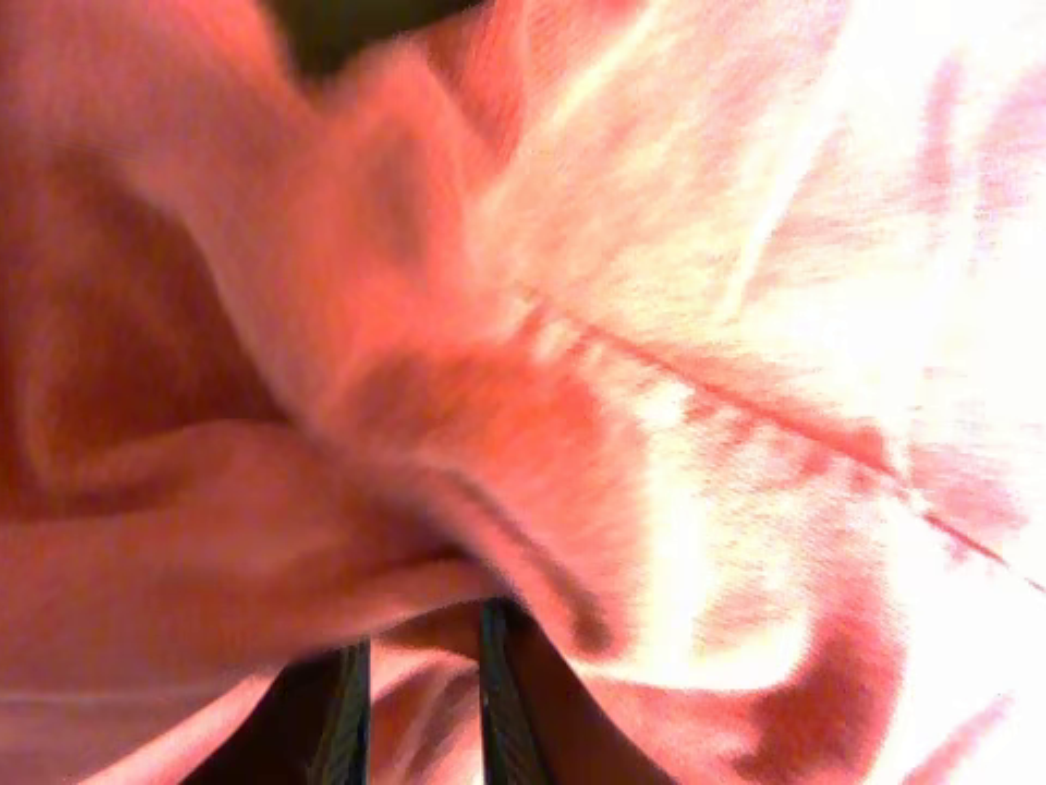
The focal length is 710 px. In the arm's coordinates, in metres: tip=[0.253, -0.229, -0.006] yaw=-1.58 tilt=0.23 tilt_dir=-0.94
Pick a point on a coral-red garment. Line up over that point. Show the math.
Coral-red garment: at (593, 315)
Spot straight below the gripper: (413, 628)
Error right in the picture ≈ 0.027 m
Error up in the picture ≈ 0.042 m
Picture right, in the arm's axes = (cos(yaw), sin(yaw)) = (cos(-1.58), sin(-1.58)) = (-0.009, -1.000)
Picture up, in the arm's axes = (-sin(yaw), cos(yaw)) = (1.000, -0.009)
Move = error right * picture right + error up * picture up = 0.027 * (-0.009, -1.000) + 0.042 * (1.000, -0.009) = (0.042, -0.027) m
New position = tip + move = (0.253, -0.229) + (0.042, -0.027) = (0.295, -0.256) m
Length of the move = sqrt(0.042^2 + (-0.027)^2) = 0.050 m
Lined up before the move (within 0.02 m)? 0.050 >= 0.02, so no
